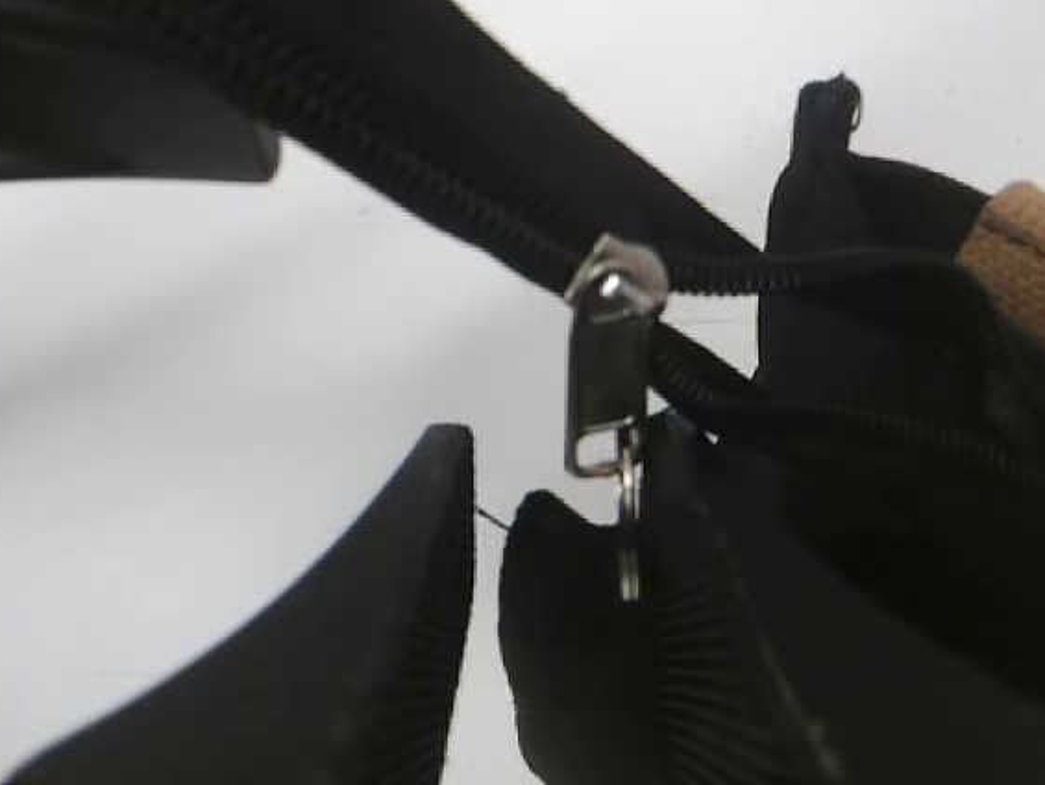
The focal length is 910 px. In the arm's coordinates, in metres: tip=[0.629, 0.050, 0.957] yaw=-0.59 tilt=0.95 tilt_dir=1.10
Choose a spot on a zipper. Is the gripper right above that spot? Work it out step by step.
Zipper: at (611, 361)
Spot straight below the gripper: (637, 662)
Gap right in the image ≈ 0.009 m (measured parallel to the ground, though from here the point appears left of the landing spot)
Gap up in the image ≈ 0.010 m
Image right, in the arm's axes = (cos(yaw), sin(yaw)) = (cos(-0.59), sin(-0.59)) = (0.831, -0.556)
Image up, in the arm's axes = (-sin(yaw), cos(yaw)) = (0.556, 0.831)
Move = gap right × image right + gap up × image up = 0.009 × (0.831, -0.556) + 0.010 × (0.556, 0.831) = (0.013, 0.003) m
New position = tip + move = (0.629, 0.050) + (0.013, 0.003) = (0.642, 0.053) m
Distance to move = √(0.013² + 0.003²) = 0.013 m
Lined up (within 0.02 m)? 0.013 < 0.02, so yes
